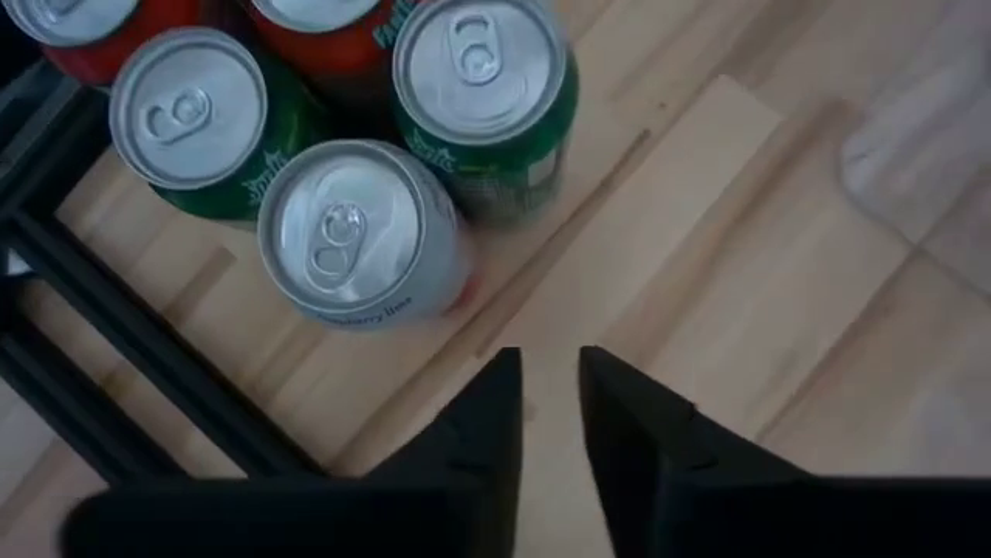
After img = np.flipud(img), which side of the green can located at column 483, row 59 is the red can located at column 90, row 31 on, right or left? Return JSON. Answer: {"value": "left"}
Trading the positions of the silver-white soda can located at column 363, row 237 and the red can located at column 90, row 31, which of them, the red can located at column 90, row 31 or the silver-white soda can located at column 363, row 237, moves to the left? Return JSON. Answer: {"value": "the silver-white soda can"}
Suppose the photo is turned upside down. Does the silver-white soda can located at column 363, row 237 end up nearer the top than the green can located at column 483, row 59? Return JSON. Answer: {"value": "yes"}
